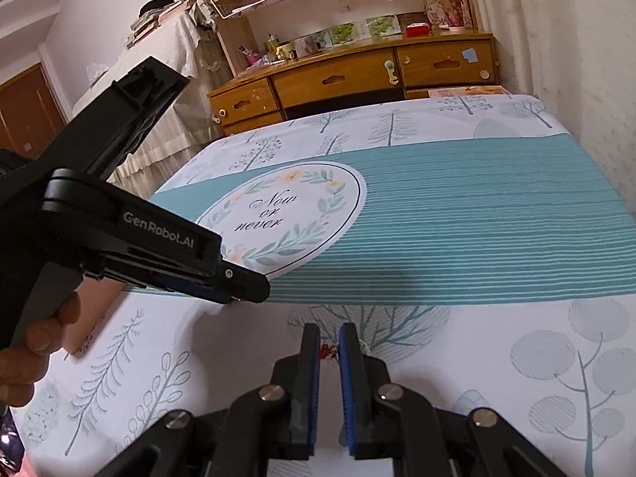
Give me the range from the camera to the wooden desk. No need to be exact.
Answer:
I'd say 911 mm.
